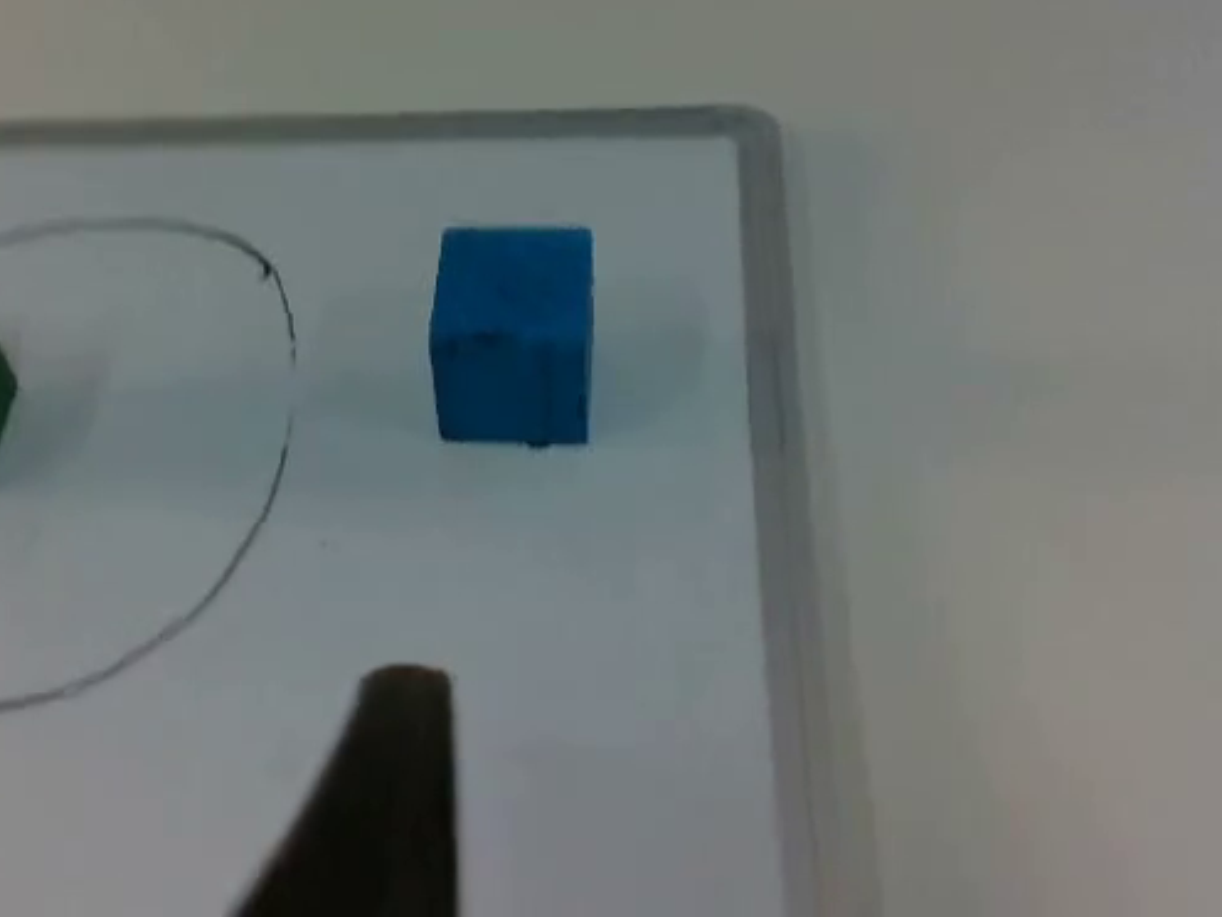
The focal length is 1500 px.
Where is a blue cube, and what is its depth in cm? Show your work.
Position in the image: (513, 294)
Edge pixels: (511, 228), (511, 442)
Apparent size = 442 − 228 = 214 px
Real size ≈ 7.1 cm
Depth = focal length × real size / apparent size = 1500 × 7.1 / 214 = 49.8 cm
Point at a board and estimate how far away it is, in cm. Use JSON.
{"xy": [599, 590], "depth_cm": 46.1}
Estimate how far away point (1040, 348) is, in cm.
51.0
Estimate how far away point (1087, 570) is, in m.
0.45
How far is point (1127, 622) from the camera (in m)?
0.44
